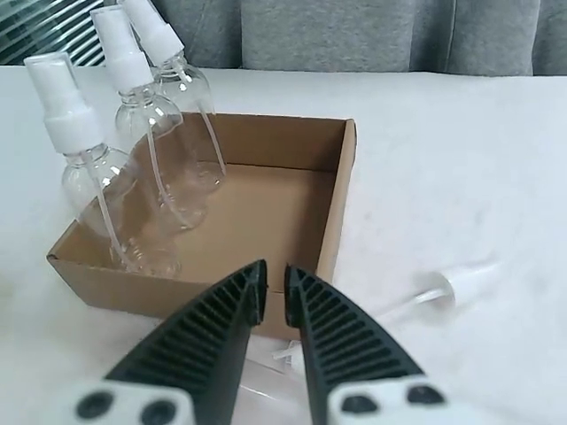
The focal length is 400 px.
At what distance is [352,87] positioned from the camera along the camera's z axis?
0.461 m

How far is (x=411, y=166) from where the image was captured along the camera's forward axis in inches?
14.09

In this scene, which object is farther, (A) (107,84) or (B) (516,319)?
(A) (107,84)

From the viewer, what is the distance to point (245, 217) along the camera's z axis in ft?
1.045

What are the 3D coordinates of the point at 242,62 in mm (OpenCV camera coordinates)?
(-62, -192, 510)

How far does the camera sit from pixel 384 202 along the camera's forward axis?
32.7 cm

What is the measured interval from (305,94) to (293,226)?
0.207 metres

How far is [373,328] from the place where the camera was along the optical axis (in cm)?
10.0

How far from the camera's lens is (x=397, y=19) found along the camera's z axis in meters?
0.424

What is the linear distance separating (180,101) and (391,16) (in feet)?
0.894

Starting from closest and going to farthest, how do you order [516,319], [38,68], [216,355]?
[216,355] < [38,68] < [516,319]

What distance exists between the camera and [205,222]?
0.317m

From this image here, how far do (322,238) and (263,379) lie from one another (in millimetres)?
112

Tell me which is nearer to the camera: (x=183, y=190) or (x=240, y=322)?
(x=240, y=322)

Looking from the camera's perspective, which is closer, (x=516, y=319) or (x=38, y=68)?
(x=38, y=68)

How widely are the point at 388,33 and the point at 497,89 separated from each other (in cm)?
13.6

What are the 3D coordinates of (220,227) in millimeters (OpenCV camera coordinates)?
(-56, 11, 313)

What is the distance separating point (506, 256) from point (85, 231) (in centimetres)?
28.4

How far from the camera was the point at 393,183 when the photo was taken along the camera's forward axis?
342 mm

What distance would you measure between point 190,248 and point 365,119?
226 mm

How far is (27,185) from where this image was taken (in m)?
0.354

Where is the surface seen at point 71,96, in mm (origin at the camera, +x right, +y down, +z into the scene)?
(-101, -53, 184)

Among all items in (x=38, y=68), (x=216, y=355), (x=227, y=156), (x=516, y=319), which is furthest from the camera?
(x=227, y=156)
